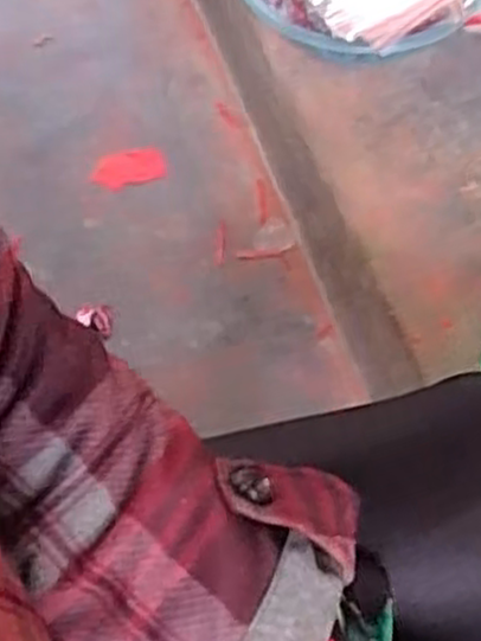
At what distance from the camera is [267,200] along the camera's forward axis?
953 mm

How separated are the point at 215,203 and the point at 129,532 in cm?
69.2

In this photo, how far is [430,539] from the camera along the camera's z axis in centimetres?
37.9

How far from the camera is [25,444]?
32.0 cm

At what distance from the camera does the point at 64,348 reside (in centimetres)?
33.4

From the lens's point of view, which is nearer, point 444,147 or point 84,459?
point 84,459

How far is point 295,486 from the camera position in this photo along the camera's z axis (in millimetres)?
360

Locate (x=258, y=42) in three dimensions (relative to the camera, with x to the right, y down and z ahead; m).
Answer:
(0.017, -0.269, 0.825)

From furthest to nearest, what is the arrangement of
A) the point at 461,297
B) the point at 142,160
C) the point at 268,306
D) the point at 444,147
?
the point at 142,160
the point at 268,306
the point at 444,147
the point at 461,297

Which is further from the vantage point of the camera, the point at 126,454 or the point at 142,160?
the point at 142,160

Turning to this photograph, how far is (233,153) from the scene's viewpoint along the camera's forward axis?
1022 mm

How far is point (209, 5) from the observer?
0.98 meters

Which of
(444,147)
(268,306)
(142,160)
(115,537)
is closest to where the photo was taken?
(115,537)

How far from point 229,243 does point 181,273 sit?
6.0 centimetres

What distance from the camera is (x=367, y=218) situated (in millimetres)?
748

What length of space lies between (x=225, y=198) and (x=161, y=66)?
234 mm

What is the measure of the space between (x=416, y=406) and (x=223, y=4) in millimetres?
643

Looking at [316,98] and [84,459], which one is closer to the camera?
[84,459]

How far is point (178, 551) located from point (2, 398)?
0.08 metres

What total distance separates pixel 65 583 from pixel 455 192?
0.53m

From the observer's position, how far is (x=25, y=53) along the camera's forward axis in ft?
3.63

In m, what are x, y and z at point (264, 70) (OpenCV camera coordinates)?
(0.023, -0.243, 0.833)

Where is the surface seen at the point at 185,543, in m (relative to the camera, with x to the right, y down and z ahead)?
(-0.019, 0.078, 0.331)
